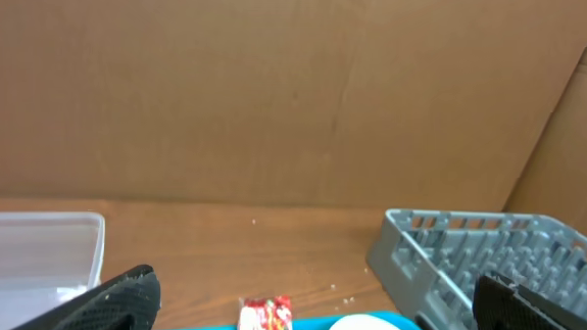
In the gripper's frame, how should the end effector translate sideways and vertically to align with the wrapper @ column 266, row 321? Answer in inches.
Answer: The alignment correction needed for the wrapper @ column 266, row 321 in the gripper's own frame is 2.4 inches left and 11.0 inches down.
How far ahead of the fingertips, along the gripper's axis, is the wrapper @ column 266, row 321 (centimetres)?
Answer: Around 21.2 centimetres forward.
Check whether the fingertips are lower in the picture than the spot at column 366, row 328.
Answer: No.
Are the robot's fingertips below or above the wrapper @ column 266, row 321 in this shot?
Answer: The robot's fingertips appear above the wrapper @ column 266, row 321 in the shot.
